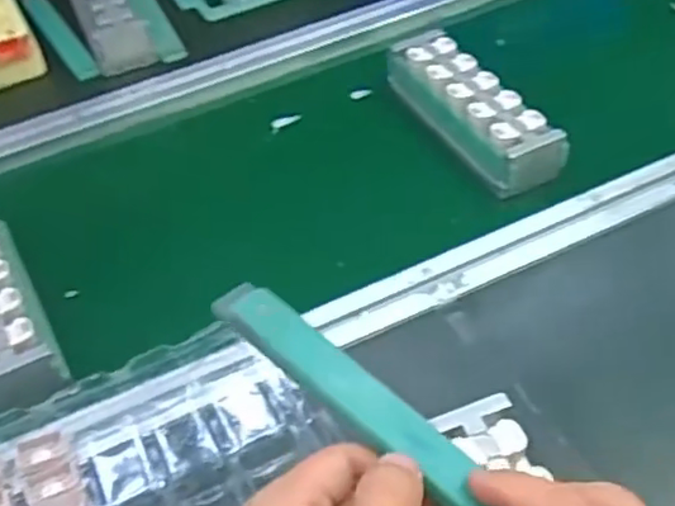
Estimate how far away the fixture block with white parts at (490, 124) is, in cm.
68.0
